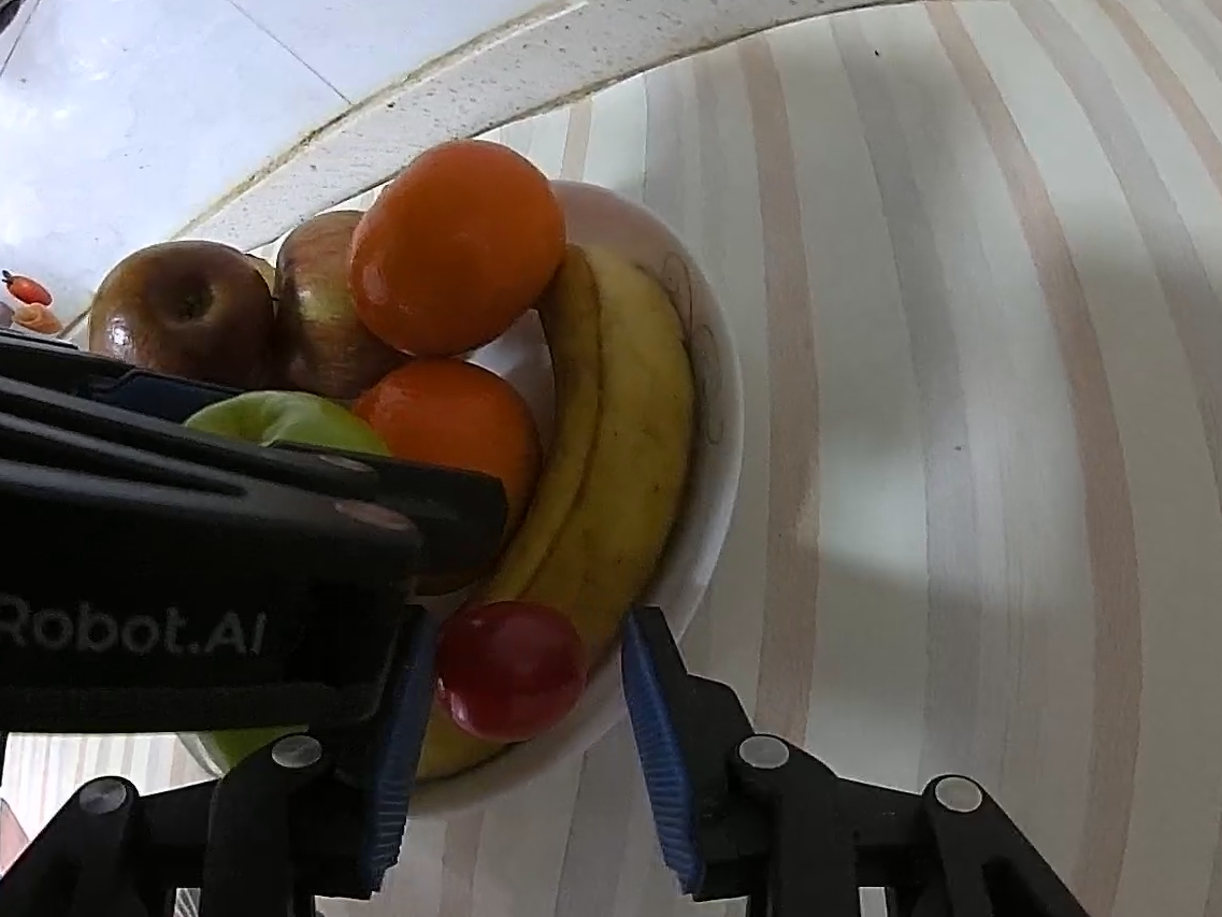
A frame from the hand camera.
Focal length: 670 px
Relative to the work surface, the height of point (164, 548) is 139 mm.
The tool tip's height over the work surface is 48 mm.
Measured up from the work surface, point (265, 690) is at 125 mm.
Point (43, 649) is 145 mm above the work surface.
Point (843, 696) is 0 mm above the work surface.
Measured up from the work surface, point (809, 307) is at 0 mm.
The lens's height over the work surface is 158 mm.
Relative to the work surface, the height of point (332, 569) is 124 mm.
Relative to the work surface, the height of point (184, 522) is 138 mm.
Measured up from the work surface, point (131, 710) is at 136 mm.
